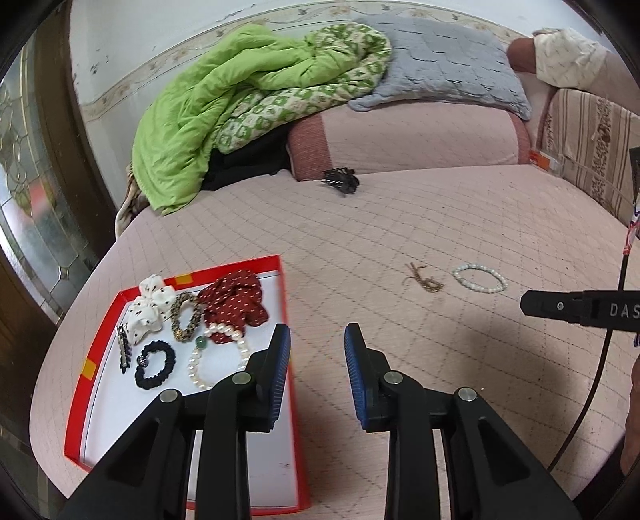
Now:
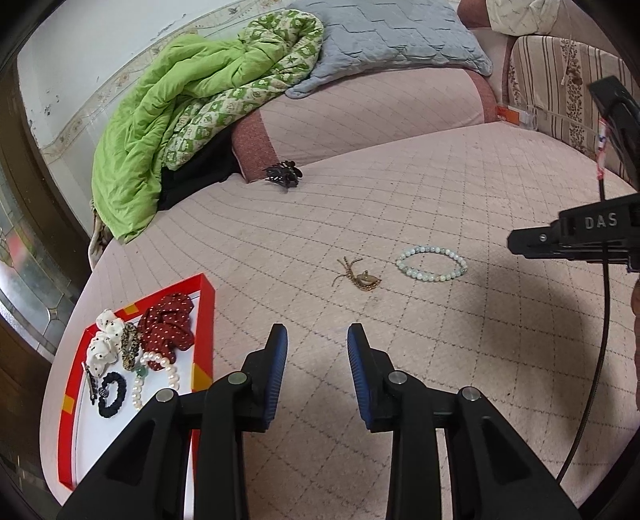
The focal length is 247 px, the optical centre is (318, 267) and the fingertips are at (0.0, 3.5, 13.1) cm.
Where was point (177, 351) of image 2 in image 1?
[247, 326]
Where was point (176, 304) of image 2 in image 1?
[252, 280]
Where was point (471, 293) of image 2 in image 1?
[510, 304]
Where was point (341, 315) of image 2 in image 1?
[412, 309]
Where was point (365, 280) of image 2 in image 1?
[432, 283]
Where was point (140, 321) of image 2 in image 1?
[203, 291]
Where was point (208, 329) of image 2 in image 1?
[284, 308]
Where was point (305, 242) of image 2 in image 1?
[372, 244]
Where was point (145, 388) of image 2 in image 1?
[202, 360]
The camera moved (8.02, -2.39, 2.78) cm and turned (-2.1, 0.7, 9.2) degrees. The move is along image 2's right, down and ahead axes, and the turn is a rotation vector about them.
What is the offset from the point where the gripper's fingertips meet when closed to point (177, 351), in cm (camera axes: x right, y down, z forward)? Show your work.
Same point in image 1: (247, 326)
Lens distortion: too large to triangulate
Depth by eye ~ 21.7 cm
Right of the camera ~ -14.7 cm
Down from the camera ~ 8.7 cm
From the fingertips = (right, down, depth) - fingertips = (-14.7, 8.7, 21.7) - (0.0, 3.5, 13.1) = (-14.7, 5.2, 8.6) cm
Between the fingers? no
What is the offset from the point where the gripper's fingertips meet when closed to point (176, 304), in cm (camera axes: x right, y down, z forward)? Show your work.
Same point in image 1: (252, 280)
Lens distortion: too large to triangulate
Depth by eye ~ 23.0 cm
Right of the camera ~ -15.1 cm
Down from the camera ~ 3.9 cm
From the fingertips = (right, down, depth) - fingertips = (-15.1, 3.9, 23.0) - (0.0, 3.5, 13.1) = (-15.1, 0.4, 9.9) cm
Between the fingers? no
